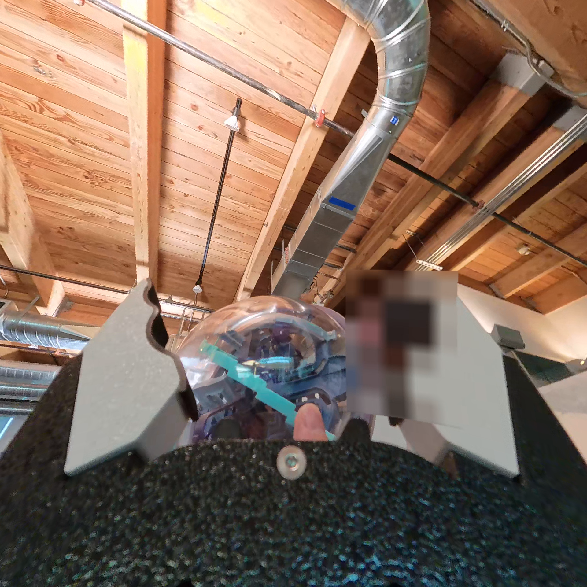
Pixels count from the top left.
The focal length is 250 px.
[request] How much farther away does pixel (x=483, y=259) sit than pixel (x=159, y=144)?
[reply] 1.34 m
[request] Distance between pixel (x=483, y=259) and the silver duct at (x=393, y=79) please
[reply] 3.16 m
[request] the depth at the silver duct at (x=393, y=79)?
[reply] 1.34 m
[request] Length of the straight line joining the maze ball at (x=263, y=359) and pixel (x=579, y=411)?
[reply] 0.49 m
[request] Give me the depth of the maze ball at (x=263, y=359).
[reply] 0.14 m
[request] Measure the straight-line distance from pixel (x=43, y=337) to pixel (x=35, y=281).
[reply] 0.70 m
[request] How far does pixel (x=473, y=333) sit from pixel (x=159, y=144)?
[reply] 2.80 m
